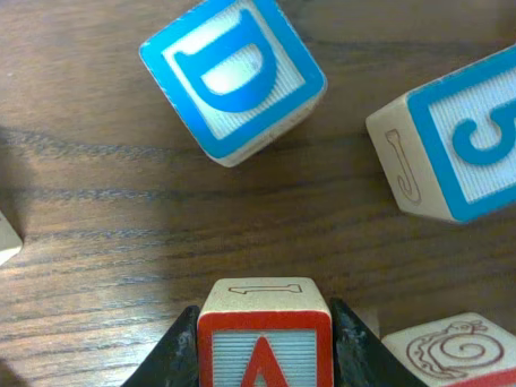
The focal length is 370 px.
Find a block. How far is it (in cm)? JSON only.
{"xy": [231, 63], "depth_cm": 7.8}
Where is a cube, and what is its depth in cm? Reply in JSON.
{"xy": [264, 323], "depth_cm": 7.9}
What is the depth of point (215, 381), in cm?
7.9
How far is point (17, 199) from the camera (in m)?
0.111
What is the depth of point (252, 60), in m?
0.078
